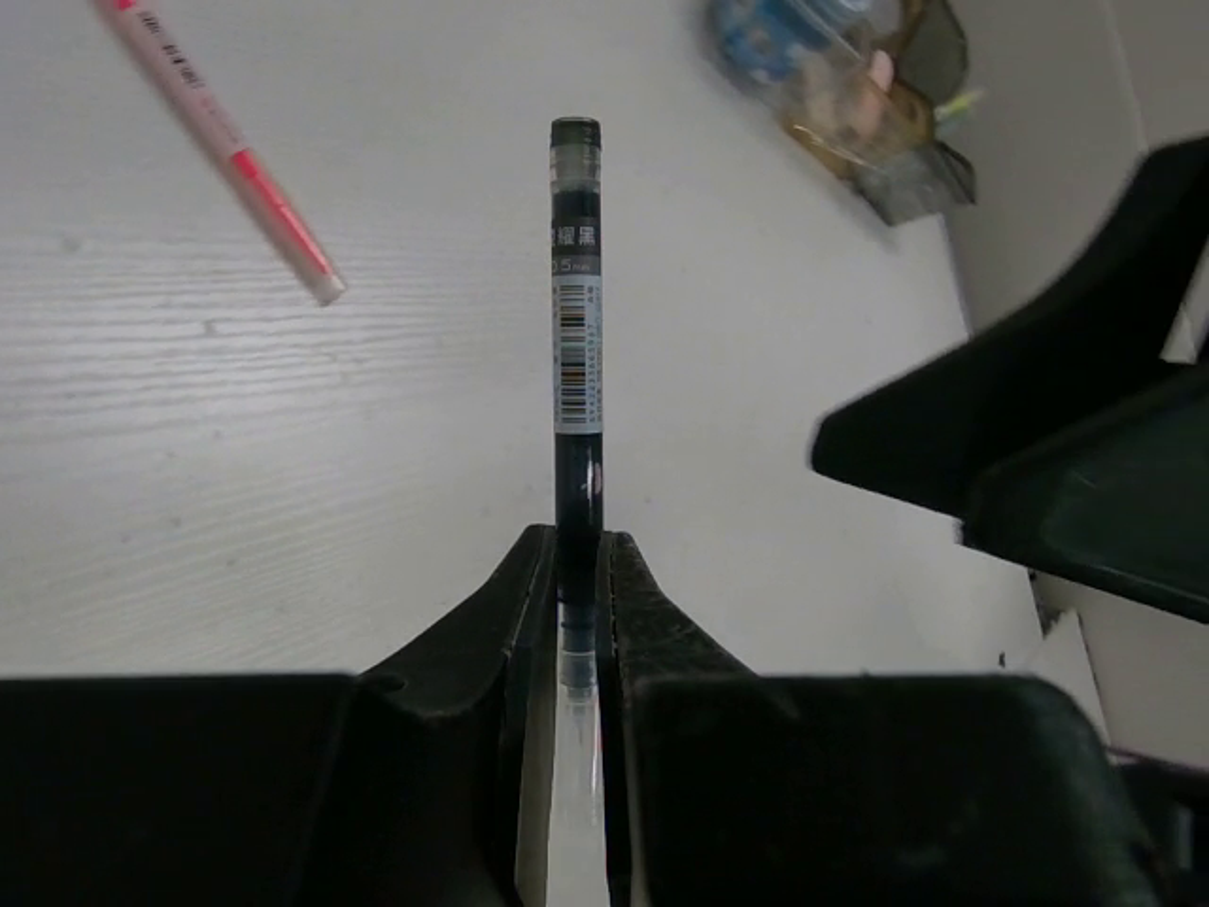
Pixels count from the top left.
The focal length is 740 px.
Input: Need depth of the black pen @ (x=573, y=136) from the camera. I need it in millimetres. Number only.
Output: 132
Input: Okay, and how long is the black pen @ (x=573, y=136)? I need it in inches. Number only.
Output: 3.8
